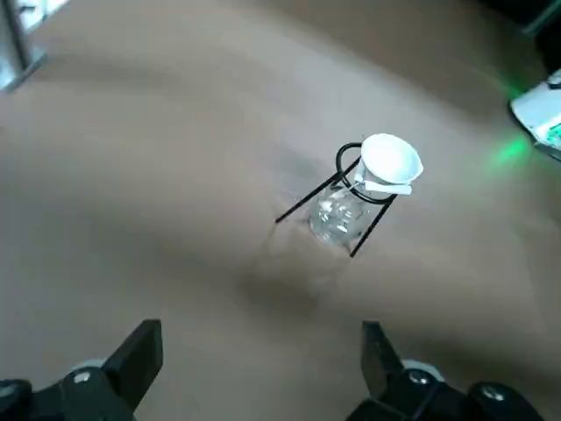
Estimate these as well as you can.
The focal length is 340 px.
Give your best guess for how wide the crucible is. (Unit: cm)
Answer: 6.6
Work out whether the crucible or the tripod is the more distant one.
Answer: tripod
Ranking the clay triangle and the alcohol lamp by distance from the camera, which comes out farther?
Answer: alcohol lamp
